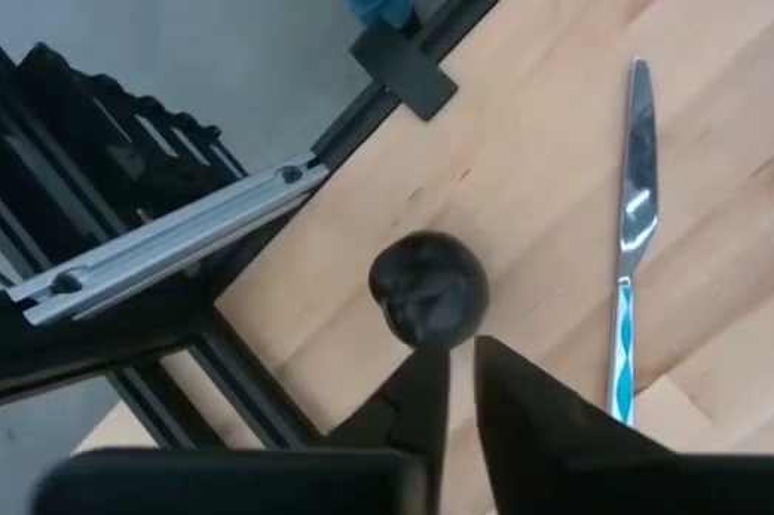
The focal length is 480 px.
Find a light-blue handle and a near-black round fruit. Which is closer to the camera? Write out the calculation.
Light-blue handle: pixel (623, 351), depth ~ 23.5 cm
Near-black round fruit: pixel (427, 290), depth ~ 20.7 cm
Compare the depths: 20.7 < 23.5
Answer: near-black round fruit
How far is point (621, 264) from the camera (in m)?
0.234
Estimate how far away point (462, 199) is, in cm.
25.1
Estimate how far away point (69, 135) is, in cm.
28.4
